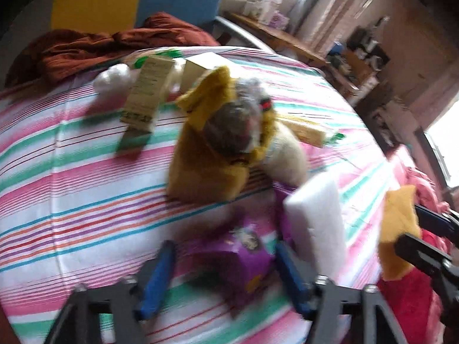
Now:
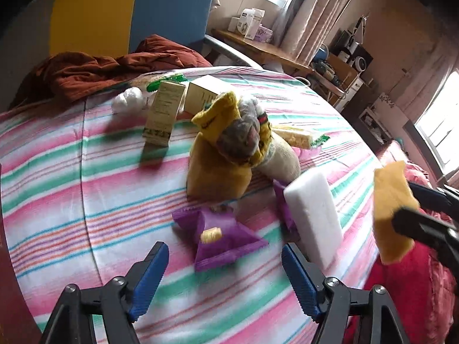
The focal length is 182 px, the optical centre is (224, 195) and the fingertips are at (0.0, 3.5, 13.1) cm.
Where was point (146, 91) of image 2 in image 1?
[134, 68]
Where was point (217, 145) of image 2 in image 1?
[203, 134]
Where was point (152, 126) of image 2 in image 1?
[132, 109]
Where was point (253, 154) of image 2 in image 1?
[249, 150]
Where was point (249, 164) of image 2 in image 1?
[243, 163]
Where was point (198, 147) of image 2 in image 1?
[183, 135]
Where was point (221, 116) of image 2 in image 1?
[210, 97]
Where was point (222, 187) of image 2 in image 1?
[208, 187]
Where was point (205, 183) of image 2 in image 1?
[185, 181]
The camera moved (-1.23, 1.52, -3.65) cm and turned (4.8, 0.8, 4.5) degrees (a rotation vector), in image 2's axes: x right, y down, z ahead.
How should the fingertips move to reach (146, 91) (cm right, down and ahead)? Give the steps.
Match in image 1: (134, 68)
Lens distortion: too large to triangulate
Depth ≈ 19.5 cm
Right of the camera ≈ -10.3 cm
Down from the camera ≈ -13.6 cm
Offset = (right, down, depth) - fingertips = (-10.3, -13.6, 19.5) - (0.0, 3.5, 13.1) = (-10.3, -17.1, 6.4) cm
If I closed now, would that point be between the fingertips? no
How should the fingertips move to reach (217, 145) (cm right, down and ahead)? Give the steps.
Match in image 1: (203, 134)
Lens distortion: small
Corrected for the turn = (203, 134) rotated by (-4.8, -0.8, -4.5) degrees = (197, 152)
Shift in x = 197 - 217 = -20 px
Pixels from centre = 197 - 224 = -27 px
Depth = (focal length × move right - pixels from centre × move ahead) / shift = (182 × (-1.23) - (-27) × (-3.65)) / (-20) = (-223.86 - 98.55) / (-20) = -322.41 / (-20) = 16.1 cm
Right of the camera = (x - centre x) × depth / focal length = (217 - 224) × 16.1 / 182 = -0.6 cm
Down from the camera = (y - centre y) × depth / focal length = (145 - 195) × 16.1 / 182 = -4.4 cm
Offset = (right, down, depth) - fingertips = (-0.6, -4.4, 16.1) - (0.0, 3.5, 13.1) = (-0.6, -7.9, 3.0) cm
If I closed now, would that point be between the fingertips? no
